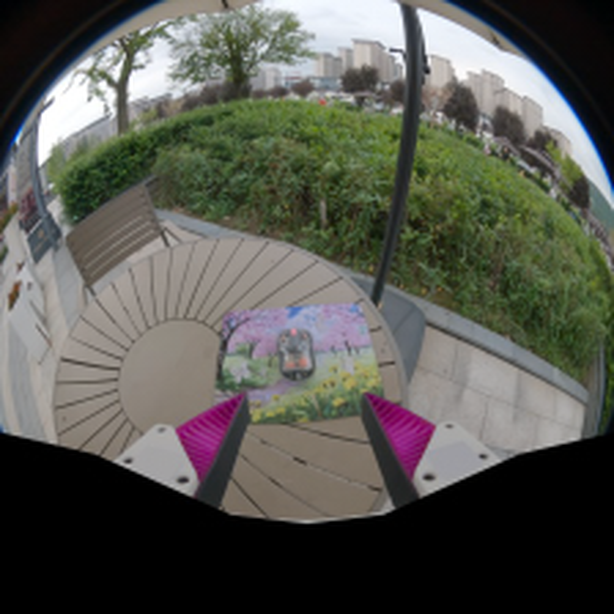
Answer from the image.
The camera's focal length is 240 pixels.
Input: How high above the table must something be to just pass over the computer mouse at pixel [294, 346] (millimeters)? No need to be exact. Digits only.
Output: 26
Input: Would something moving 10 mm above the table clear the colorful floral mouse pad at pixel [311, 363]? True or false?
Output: false
